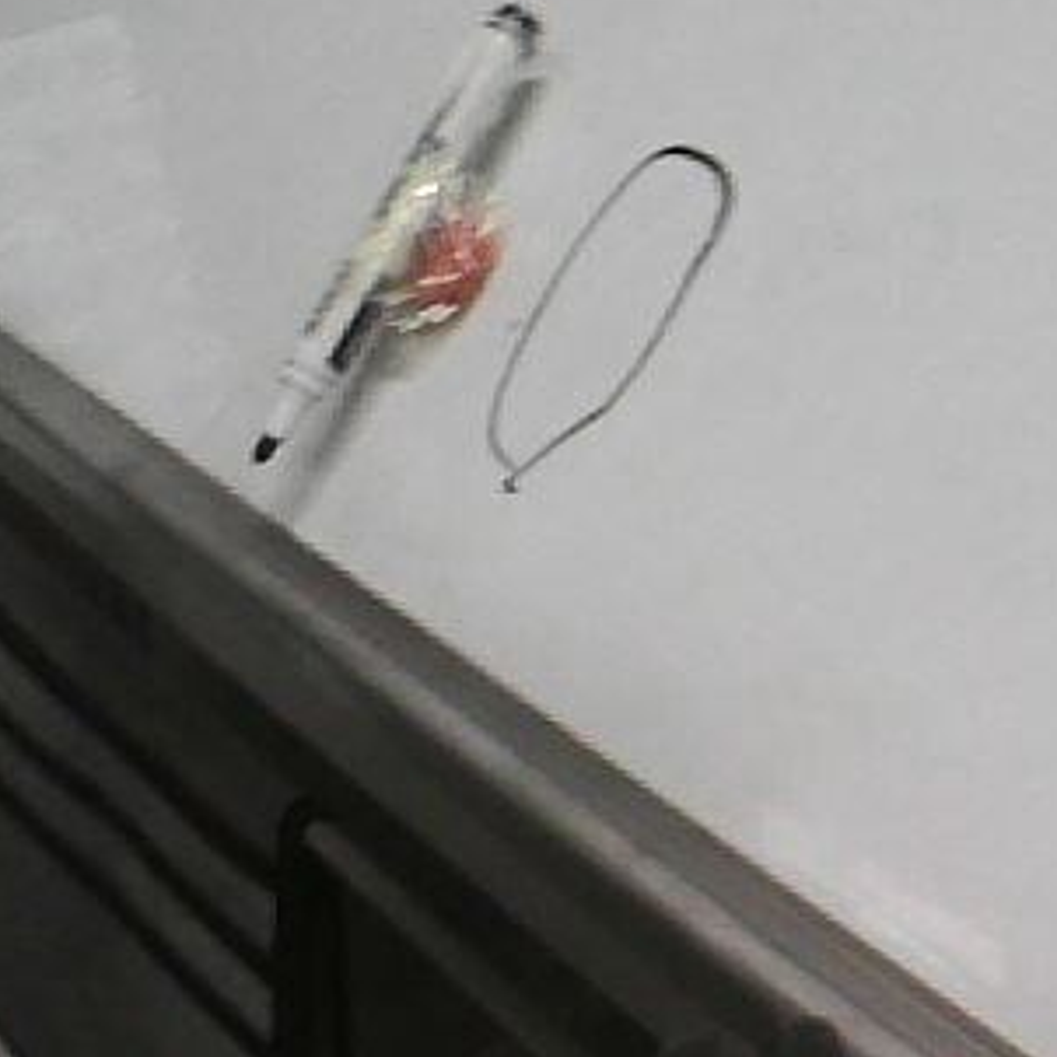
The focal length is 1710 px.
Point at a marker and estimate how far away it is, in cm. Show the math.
Location: (358, 306)
Opposite edges: (265, 461), (530, 12)
Size in the image = sqrt((530 - 265)^2 + (461 - 12)^2) = 521 px
Real size: about 13.9 cm
Distance from the camera = focal length * real size / size in the image = 1710 * 13.9 / 521 = 45.6 cm
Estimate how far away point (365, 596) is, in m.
0.44
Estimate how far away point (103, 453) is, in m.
0.52
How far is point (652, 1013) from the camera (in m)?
0.38
